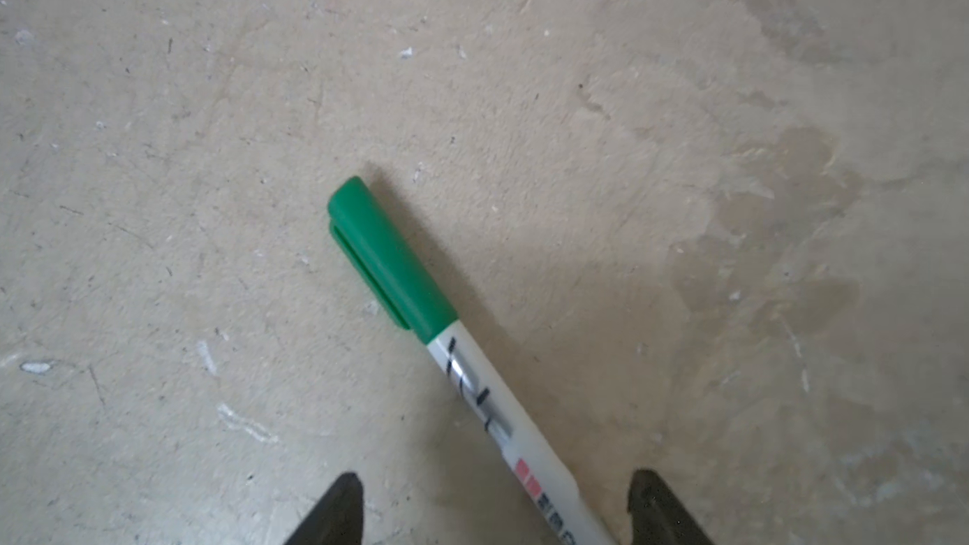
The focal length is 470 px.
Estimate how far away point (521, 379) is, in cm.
11.9
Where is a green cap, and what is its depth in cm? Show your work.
Pixel: (413, 300)
Endpoints: (335, 192), (437, 334)
Span in pixels = √((437 - 335)² + (334 - 192)²) = 175 px
Real span ≈ 4.1 cm
Depth = focal length · real span / span in pixels = 470 · 4.1 / 175 = 11.0 cm
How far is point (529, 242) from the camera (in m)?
0.124
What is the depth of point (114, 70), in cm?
13.2
